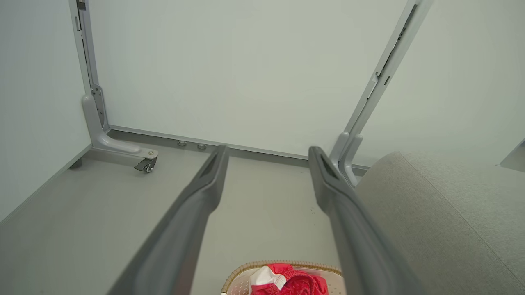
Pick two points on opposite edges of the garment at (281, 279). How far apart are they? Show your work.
Physical size ≈ 15.3 cm
Edges: (250, 279), (324, 279)
Apparent size = 324 - 250 = 74 px
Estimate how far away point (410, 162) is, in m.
0.570
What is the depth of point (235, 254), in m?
0.561
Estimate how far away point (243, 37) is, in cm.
64.0
